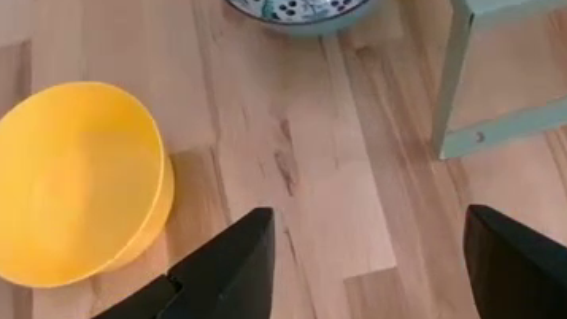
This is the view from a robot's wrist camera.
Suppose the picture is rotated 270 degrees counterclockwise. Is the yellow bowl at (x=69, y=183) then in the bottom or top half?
Top
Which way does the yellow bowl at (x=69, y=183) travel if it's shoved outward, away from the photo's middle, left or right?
Left
